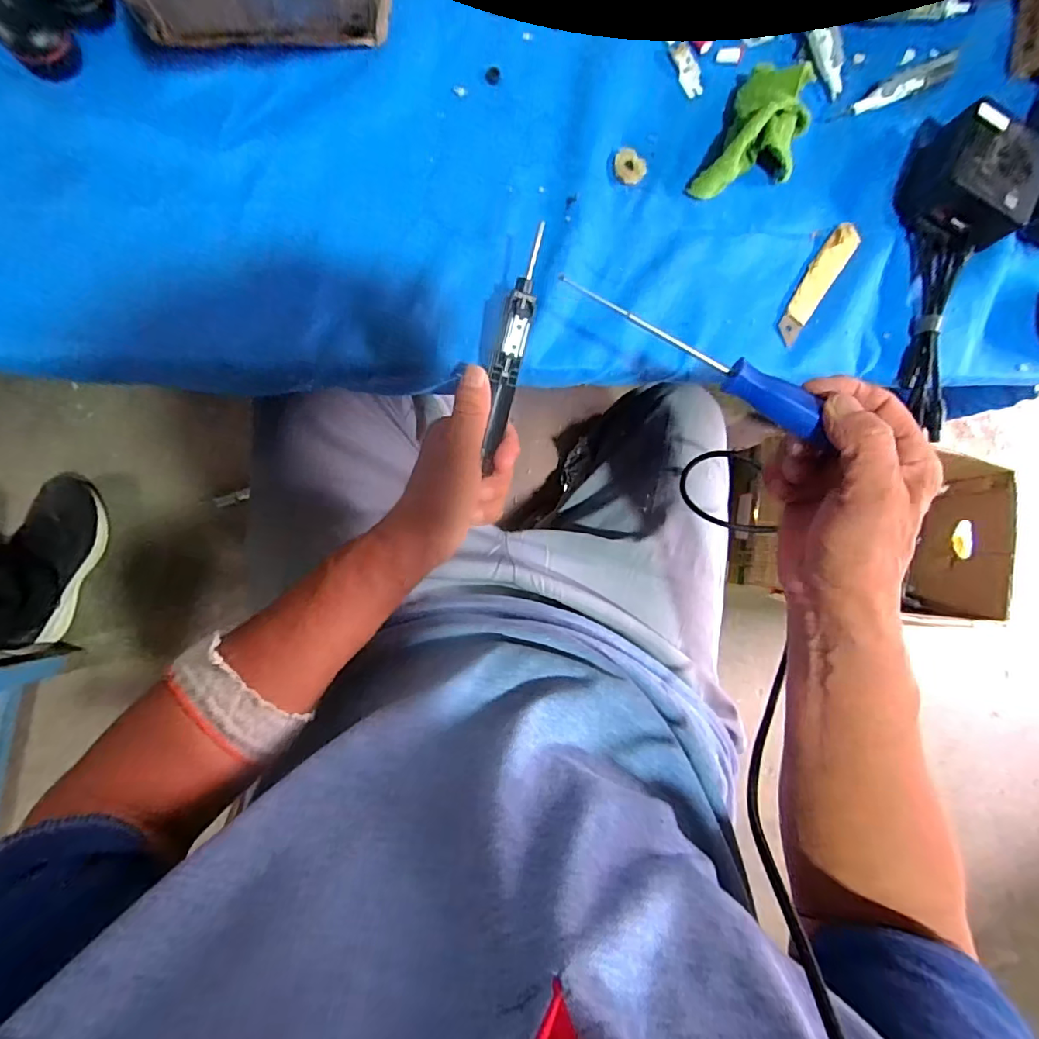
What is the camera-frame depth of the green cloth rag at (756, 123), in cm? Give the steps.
Opposite edges: (771, 64), (702, 201)
Real size across the line of sight ≈ 11.3 cm
Size in pixels = sqrt((771 - 702)^2 + (201 - 64)^2) = 153 px
Focal length ≈ 510 px
Depth = focal length * real size / size in pixels = 510 * 11.3 / 153 = 37.7 cm
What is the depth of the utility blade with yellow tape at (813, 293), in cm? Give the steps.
Opposite edges: (854, 225), (779, 336)
Real size across the line of sight ≈ 10.4 cm
Size in pixels = sqrt((854 - 779)^2 + (336 - 225)^2) = 134 px
Depth = focal length * real size / size in pixels = 510 * 10.4 / 134 = 39.6 cm
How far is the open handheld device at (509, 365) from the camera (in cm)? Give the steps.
Opposite edges: (541, 222), (481, 473)
Real size across the line of sight ≈ 16.4 cm
Size in pixels = sqrt((541 - 481)^2 + (473 - 222)^2) = 258 px
Depth = focal length * real size / size in pixels = 510 * 16.4 / 258 = 32.4 cm
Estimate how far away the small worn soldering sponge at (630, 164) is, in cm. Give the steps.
Opposite edges: (629, 147), (629, 186)
Real size across the line of sight ≈ 2.9 cm
Size in pixels = 186 - 147 = 39 px
Depth = focal length * real size / size in pixels = 510 * 2.9 / 39 = 37.9 cm
